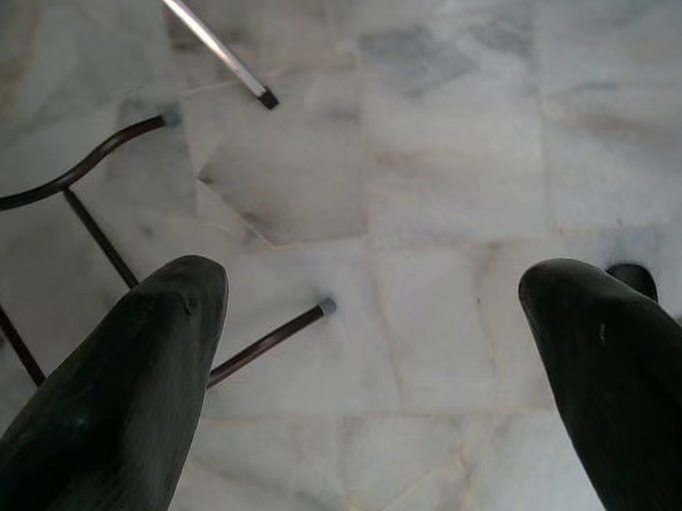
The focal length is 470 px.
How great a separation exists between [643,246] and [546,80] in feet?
0.903

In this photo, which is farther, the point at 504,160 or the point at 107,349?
the point at 504,160

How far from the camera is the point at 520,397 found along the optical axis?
0.682 m

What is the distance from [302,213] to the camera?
791 mm

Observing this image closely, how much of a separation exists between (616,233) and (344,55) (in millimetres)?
506

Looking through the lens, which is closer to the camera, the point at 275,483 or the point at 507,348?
the point at 507,348

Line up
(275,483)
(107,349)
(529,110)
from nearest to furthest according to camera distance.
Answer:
1. (107,349)
2. (529,110)
3. (275,483)

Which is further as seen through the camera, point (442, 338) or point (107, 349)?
point (442, 338)

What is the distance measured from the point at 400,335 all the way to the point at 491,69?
1.426 ft

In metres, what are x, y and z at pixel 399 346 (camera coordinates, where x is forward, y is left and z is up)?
(0.736, -0.092, -0.143)

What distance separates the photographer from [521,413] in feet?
2.237

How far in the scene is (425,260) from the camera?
724 millimetres

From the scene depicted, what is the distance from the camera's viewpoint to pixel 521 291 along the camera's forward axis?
0.357ft

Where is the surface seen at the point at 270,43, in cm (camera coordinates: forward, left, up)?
(82.9, 12.7, 38.0)

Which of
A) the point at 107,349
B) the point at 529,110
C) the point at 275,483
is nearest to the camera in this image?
the point at 107,349

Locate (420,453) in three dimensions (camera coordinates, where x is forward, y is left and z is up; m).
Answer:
(0.725, -0.125, -0.308)

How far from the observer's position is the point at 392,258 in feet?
2.428

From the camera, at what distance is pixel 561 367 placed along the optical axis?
0.084 metres

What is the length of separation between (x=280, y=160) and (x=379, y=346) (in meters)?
0.359

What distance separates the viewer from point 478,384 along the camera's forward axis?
700 mm

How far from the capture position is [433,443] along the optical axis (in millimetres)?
719

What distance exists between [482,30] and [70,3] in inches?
32.51

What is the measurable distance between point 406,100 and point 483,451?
21.79 inches
